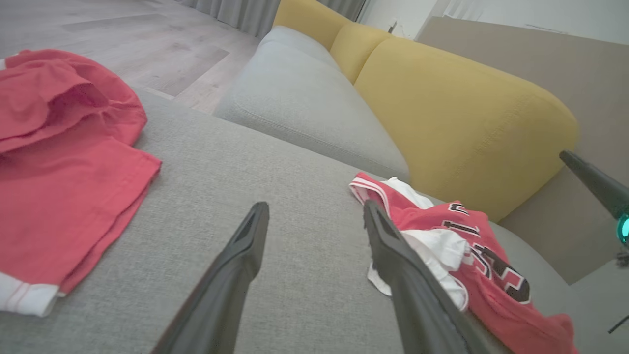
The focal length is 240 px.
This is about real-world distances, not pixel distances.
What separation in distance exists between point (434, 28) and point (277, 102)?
144.0cm

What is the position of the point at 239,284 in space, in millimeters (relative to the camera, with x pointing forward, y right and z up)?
(72, -23, -29)

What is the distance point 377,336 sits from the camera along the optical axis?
0.20 meters

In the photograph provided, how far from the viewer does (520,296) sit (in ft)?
0.81

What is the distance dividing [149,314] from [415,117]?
89.3 centimetres

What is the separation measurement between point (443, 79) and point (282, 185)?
75.7 cm

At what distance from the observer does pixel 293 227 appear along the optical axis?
24.7 cm

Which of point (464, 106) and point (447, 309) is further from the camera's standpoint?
point (464, 106)

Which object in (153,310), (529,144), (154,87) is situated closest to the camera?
(153,310)

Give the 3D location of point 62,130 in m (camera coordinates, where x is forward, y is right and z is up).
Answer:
(0.184, -0.203, 0.046)

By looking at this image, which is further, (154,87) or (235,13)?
(235,13)

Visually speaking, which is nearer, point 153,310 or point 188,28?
point 153,310

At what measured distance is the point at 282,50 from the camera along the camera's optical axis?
1.13 metres

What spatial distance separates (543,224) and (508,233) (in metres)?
0.20

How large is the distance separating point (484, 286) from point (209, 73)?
172.6 centimetres

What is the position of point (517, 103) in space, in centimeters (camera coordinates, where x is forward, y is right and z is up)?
(55.1, 48.2, 20.1)

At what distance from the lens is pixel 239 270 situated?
0.242ft

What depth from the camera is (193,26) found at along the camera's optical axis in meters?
2.21

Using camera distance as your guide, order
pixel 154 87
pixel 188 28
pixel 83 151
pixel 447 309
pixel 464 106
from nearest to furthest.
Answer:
pixel 447 309 < pixel 83 151 < pixel 464 106 < pixel 154 87 < pixel 188 28

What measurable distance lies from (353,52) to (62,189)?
1.86m

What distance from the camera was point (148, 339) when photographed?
0.444ft

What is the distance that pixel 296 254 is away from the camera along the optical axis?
0.22 m
